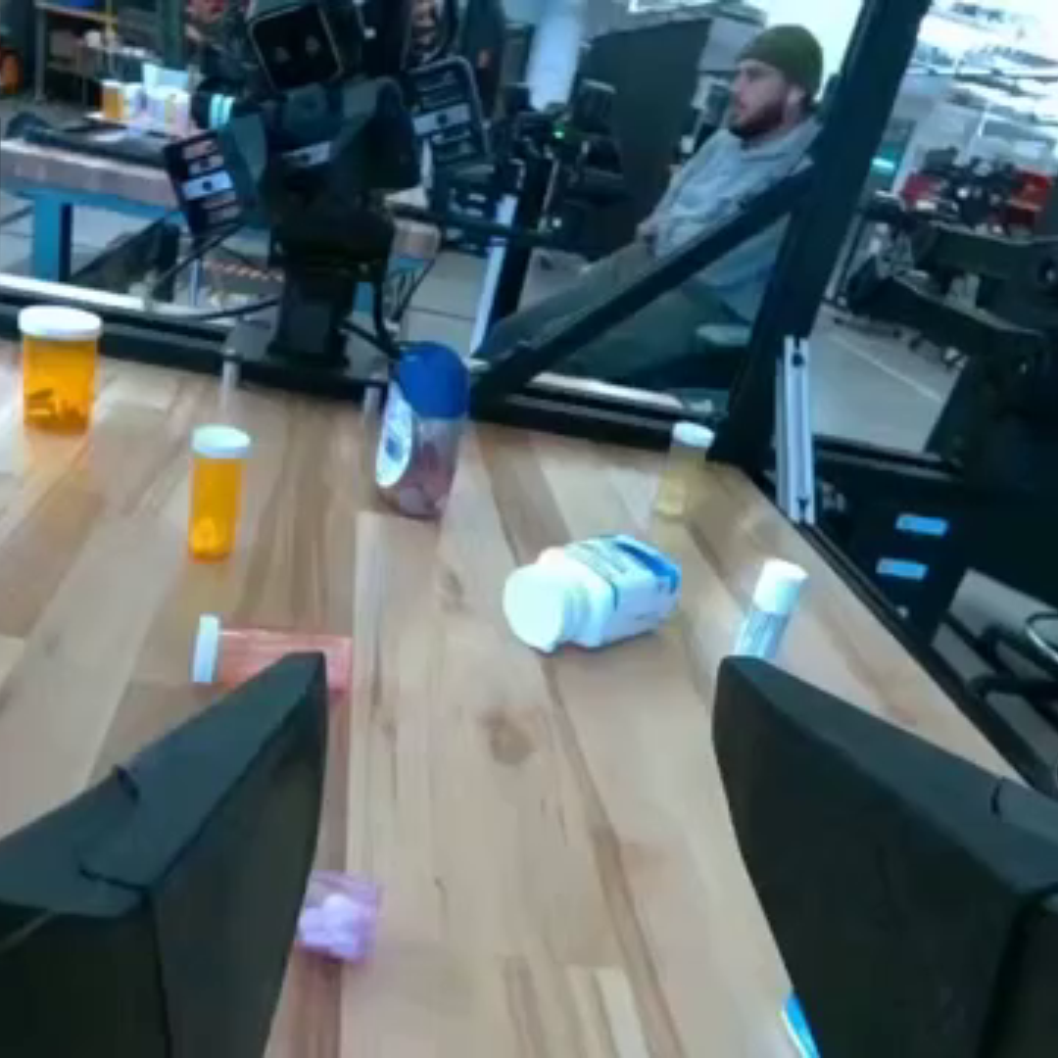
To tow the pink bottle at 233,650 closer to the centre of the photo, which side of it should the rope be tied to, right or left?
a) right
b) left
a

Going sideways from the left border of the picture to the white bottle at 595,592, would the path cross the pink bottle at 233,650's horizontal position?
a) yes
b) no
a

